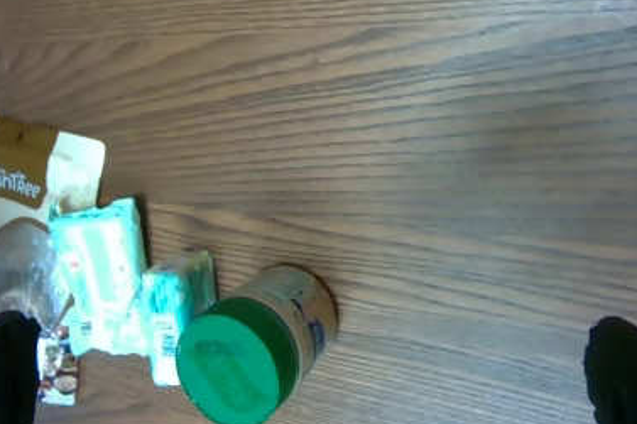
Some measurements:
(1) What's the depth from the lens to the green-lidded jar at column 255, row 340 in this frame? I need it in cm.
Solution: 28.4 centimeters.
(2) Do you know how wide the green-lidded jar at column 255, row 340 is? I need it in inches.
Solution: 2.4 inches.
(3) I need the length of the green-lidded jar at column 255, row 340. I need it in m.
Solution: 0.098 meters.
